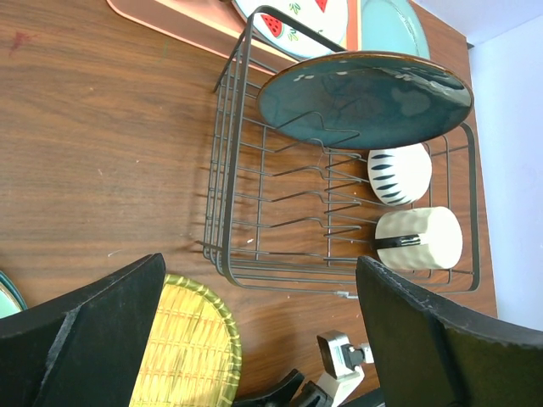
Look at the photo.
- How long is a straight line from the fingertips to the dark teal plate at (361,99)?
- 22.5 centimetres
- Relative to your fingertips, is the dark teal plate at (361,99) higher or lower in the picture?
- higher
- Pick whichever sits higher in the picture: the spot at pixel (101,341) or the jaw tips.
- the jaw tips
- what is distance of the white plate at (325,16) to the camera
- 46.1 centimetres
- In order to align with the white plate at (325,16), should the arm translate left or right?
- right
